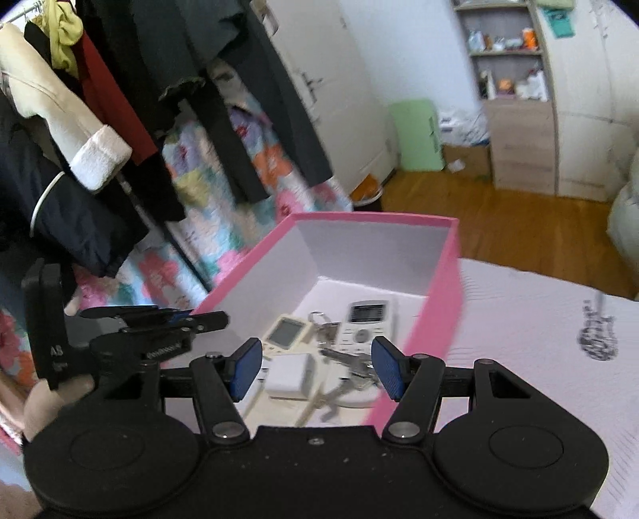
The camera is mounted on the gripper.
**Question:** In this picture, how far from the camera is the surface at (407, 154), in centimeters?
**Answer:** 223.4 cm from the camera.

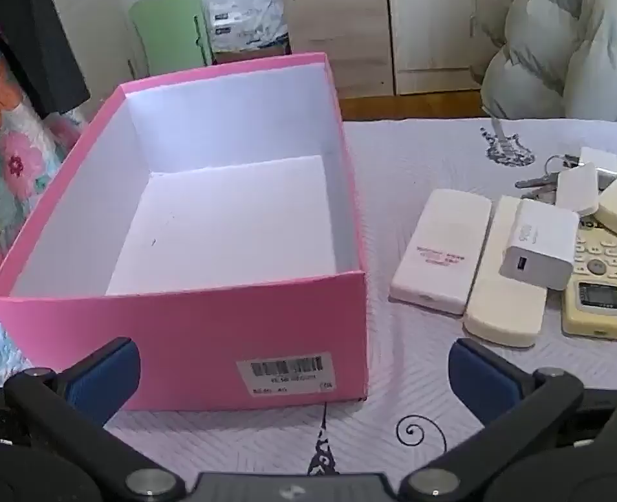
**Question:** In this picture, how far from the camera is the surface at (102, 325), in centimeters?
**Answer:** 22.3 cm from the camera.

